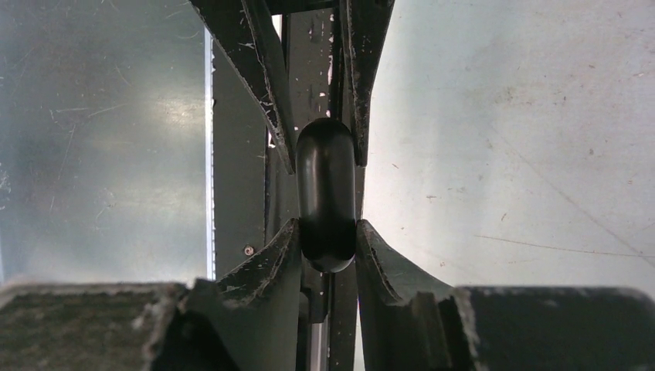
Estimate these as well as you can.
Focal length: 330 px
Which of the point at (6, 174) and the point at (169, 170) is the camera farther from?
the point at (6, 174)
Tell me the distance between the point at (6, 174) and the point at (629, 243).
0.668 metres
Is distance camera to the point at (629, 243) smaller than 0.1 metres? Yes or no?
no
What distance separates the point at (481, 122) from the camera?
0.260 metres
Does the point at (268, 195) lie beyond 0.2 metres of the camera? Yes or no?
yes
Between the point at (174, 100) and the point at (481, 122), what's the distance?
0.289 metres
